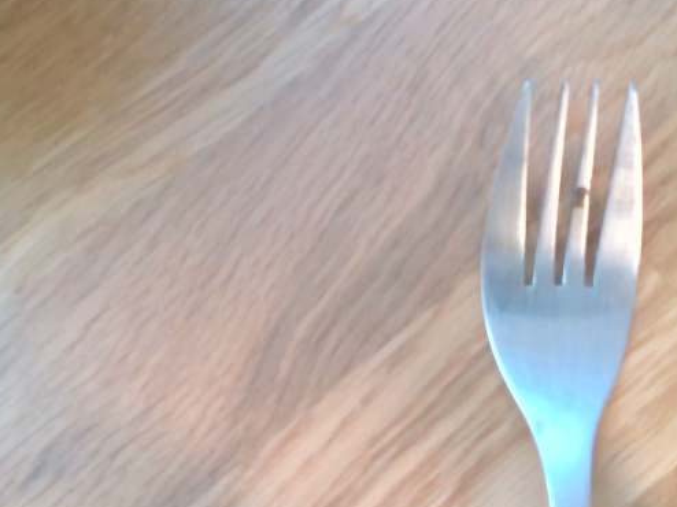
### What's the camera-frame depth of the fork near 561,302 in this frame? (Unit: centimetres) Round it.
around 15 centimetres

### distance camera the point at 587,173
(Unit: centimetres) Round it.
around 15 centimetres

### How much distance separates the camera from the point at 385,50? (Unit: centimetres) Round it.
around 16 centimetres

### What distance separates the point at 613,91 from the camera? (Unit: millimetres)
around 157 millimetres

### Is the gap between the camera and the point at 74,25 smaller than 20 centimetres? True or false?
true

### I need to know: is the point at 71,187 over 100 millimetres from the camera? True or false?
true

